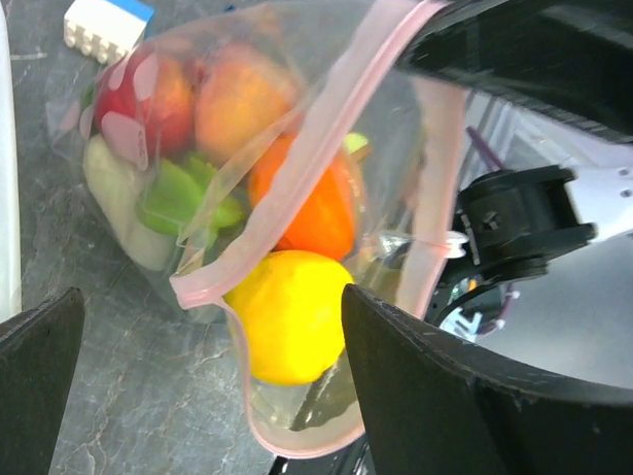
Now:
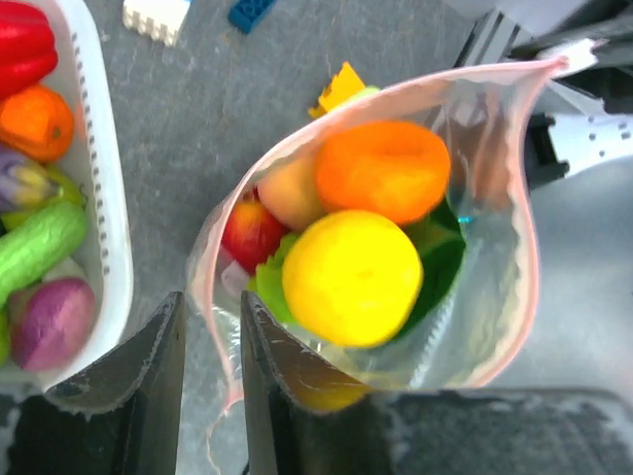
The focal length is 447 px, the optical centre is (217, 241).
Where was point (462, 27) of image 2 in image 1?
hidden
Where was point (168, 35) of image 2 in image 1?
[117, 57]
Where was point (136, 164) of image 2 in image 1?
[66, 208]
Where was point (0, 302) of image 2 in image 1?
out of view
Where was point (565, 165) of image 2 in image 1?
[589, 228]
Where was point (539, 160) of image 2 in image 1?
[560, 221]
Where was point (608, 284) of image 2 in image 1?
[617, 368]
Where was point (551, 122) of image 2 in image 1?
[568, 175]
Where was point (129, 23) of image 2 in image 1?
[71, 40]
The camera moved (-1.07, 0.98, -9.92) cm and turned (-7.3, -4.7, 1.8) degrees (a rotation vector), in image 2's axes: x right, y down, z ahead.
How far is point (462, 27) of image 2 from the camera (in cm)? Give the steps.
In image 1: hidden, so can't triangulate
Depth by eye ≈ 61.3 cm
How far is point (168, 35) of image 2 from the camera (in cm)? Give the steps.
In image 1: (117, 57)
Lens distortion: small
With the camera's turn undone = (117, 57) rotated by (7.3, 4.7, -1.8) degrees = (143, -7)
Disparity in y = -7 - 35 = -42 px
Pixels from centre = -7 - 241 = -248 px
Depth = (focal length × move down - pixels from centre × move ahead) / disparity = (447 × 0.98 - (-248) × (-9.92)) / (-42) = (438.06 - 2460.16) / (-42) = -2022.1 / (-42) = 48.1 cm
